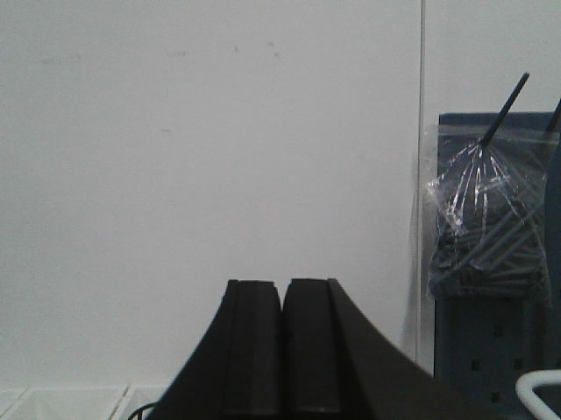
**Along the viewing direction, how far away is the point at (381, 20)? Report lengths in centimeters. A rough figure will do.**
The z-distance from the camera to the point at (381, 20) is 69 centimeters.

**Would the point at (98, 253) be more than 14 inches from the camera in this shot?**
yep

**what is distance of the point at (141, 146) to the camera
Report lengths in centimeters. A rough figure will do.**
The estimated depth of the point at (141, 146) from the camera is 69 centimeters.

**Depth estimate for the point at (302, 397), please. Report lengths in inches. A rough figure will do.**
Along the camera's viewing axis, the point at (302, 397) is 3 inches out.

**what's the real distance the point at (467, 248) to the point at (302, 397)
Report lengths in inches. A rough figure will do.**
The point at (467, 248) and the point at (302, 397) sit about 24 inches from each other.

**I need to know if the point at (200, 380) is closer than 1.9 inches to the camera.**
nope

